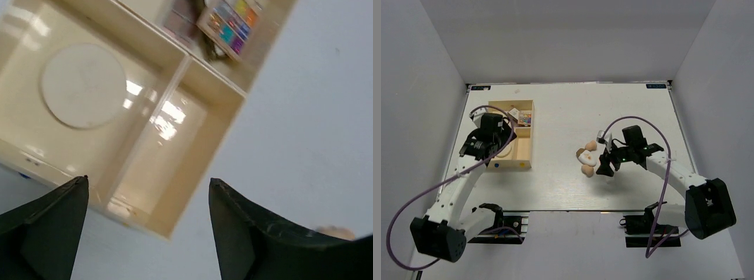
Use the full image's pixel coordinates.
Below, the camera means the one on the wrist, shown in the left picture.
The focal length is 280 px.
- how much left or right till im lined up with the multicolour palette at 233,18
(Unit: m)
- 0.091 m to the right, roughly.
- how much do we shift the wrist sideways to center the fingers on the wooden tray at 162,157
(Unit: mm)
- Approximately 11 mm to the right.
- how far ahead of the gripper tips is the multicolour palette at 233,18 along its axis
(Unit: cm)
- 23.7 cm.
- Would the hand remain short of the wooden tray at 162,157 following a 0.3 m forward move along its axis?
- no
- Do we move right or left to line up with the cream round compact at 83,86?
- Hmm, left.
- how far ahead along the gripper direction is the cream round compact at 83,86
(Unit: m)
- Close to 0.155 m.
